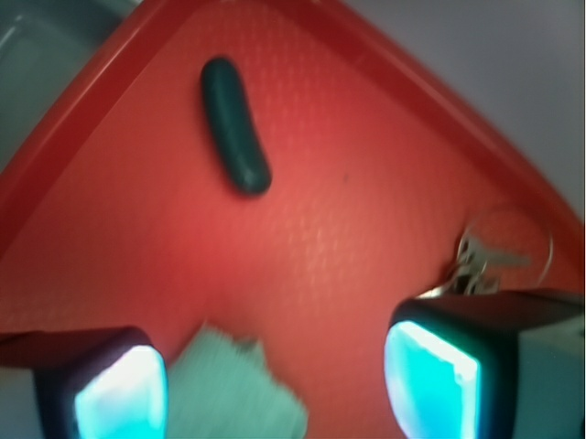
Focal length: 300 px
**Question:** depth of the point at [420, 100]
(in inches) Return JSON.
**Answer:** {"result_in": 7}

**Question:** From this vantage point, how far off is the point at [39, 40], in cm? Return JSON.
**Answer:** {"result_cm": 15}

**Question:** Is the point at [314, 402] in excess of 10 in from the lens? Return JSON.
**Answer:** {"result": false}

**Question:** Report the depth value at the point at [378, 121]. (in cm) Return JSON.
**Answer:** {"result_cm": 17}

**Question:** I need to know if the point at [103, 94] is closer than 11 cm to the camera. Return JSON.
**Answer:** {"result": false}

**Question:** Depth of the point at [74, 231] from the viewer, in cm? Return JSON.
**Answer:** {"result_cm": 15}

